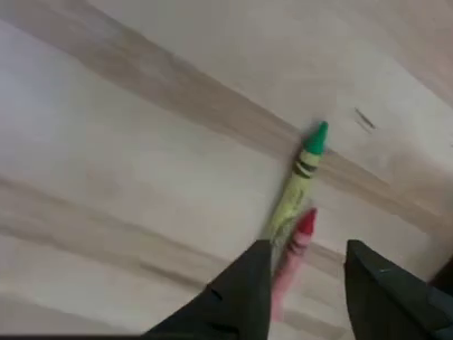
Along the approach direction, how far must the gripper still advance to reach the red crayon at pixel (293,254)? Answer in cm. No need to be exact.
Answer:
6
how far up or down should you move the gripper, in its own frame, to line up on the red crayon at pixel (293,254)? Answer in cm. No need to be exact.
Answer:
down: 3
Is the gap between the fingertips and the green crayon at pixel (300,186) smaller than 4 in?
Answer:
Yes.
